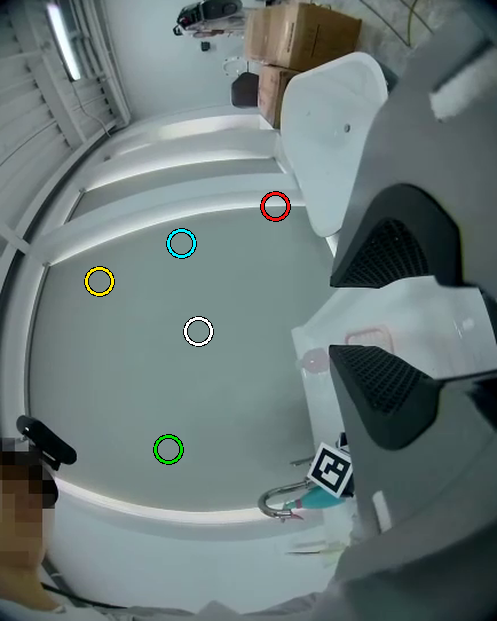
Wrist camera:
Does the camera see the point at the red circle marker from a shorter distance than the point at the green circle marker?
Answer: No
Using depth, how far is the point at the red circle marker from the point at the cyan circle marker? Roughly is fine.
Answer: 25 inches
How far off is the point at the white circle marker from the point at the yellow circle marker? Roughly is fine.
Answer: 29 inches
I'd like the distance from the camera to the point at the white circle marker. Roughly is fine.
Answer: 30 inches
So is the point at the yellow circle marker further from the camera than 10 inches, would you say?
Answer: Yes
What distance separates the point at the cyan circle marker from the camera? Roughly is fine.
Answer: 37 inches
